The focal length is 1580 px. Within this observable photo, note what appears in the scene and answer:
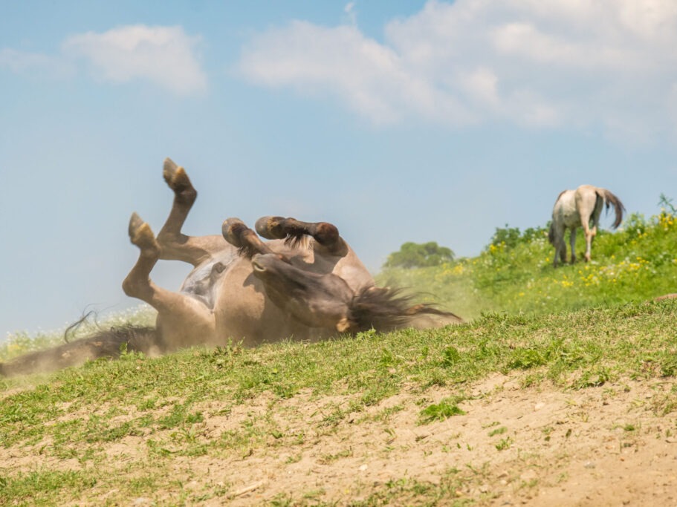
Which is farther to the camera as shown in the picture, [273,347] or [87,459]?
[273,347]

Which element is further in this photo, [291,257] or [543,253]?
[543,253]

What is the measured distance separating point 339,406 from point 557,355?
4.55 feet

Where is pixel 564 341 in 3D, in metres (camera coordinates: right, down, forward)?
(1.57, 0.61, 10.97)

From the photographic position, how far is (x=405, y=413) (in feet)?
29.8

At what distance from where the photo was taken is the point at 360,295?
1639 centimetres

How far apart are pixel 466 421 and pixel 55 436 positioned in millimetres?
3354

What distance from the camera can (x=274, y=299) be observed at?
16.2 meters

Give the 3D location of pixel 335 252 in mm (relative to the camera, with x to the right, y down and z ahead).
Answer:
(-34, -17, 18016)

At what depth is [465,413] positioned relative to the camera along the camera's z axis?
28.6ft

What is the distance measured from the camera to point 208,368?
12844 mm

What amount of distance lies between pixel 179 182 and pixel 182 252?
1086 millimetres

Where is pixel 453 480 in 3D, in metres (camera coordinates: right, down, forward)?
(0.52, 1.02, 7.09)

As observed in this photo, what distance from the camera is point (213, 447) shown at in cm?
921

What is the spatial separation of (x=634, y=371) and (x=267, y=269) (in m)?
7.37

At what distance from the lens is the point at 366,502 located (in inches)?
274

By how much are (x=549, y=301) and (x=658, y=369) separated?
18.9m

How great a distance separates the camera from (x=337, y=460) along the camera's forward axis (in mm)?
8211

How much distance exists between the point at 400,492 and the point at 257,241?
10.5 m

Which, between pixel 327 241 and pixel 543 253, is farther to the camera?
pixel 543 253

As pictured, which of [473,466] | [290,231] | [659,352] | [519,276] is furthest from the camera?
[519,276]

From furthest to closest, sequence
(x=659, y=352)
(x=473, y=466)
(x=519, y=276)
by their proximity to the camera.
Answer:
(x=519, y=276) → (x=659, y=352) → (x=473, y=466)

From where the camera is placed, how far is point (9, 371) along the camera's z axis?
55.5 ft
